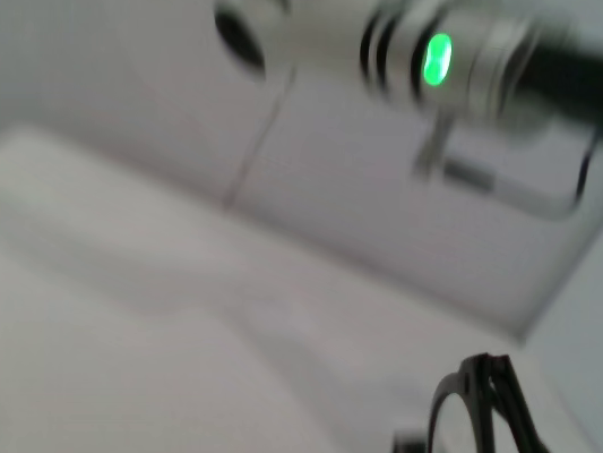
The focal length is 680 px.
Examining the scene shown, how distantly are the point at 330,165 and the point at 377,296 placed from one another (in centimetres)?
14.7

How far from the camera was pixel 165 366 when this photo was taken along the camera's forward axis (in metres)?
0.44

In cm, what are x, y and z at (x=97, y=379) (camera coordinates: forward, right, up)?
(40.1, -11.8, -8.9)

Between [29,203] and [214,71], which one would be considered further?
[214,71]

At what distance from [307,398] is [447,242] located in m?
0.31

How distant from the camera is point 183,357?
0.46 metres

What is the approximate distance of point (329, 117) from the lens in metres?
0.68

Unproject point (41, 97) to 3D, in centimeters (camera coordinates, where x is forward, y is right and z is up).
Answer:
(66.4, -25.2, 12.4)

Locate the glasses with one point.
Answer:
(482,419)

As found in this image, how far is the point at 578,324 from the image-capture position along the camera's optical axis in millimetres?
704

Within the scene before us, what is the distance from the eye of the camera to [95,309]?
462 millimetres

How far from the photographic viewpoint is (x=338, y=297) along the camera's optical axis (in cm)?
67.3

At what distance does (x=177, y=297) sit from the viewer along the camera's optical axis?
52.6cm

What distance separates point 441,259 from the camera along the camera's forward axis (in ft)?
2.43

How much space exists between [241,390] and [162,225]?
0.22 m

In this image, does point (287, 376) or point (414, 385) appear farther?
point (414, 385)

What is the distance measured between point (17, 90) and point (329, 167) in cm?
31.2

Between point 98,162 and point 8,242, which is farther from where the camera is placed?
point 98,162
